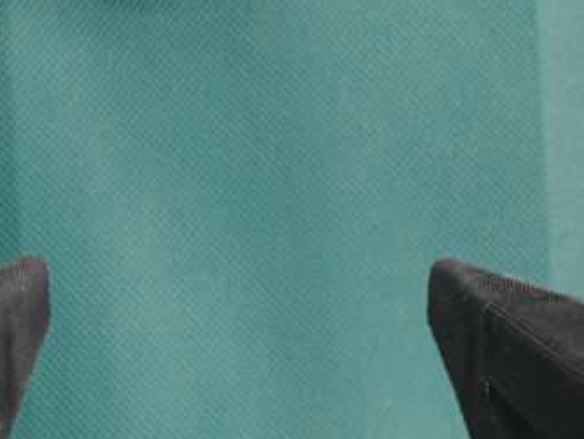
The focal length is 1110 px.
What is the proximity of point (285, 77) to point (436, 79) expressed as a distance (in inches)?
1.30

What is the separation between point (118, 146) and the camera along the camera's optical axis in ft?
0.793

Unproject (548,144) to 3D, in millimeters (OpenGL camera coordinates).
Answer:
(56, 16, -248)

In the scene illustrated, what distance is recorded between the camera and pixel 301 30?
0.246 meters

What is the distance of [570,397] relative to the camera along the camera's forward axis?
0.112 meters

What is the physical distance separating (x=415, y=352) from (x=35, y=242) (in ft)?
0.282

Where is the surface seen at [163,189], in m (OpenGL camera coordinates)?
(-0.028, 0.007, -0.242)

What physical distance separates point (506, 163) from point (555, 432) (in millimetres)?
135

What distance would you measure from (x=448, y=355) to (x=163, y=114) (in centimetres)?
10.5

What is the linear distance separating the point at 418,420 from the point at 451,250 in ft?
0.123

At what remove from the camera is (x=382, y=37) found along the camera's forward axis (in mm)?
247

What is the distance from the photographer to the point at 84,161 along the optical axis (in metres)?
0.241

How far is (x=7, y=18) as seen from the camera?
241mm

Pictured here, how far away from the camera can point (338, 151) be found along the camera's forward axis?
0.245 m

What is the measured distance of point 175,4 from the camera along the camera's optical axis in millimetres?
244

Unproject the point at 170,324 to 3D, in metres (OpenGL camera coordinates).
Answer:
(-0.026, -0.023, -0.241)

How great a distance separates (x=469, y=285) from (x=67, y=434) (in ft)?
0.399

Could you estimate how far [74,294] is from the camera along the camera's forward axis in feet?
0.786
